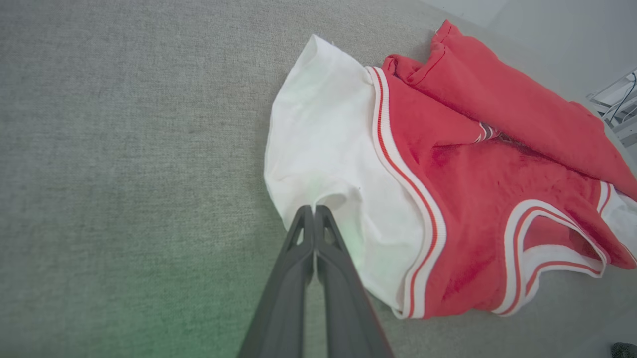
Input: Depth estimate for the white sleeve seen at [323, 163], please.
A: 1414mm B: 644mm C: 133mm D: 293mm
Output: C
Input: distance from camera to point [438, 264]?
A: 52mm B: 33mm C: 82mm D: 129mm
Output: D
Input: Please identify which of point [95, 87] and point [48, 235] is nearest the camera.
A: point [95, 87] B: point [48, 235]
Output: B
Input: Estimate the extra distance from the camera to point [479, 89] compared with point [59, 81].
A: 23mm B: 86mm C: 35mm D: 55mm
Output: B
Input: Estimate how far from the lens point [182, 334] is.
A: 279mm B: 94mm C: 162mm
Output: B
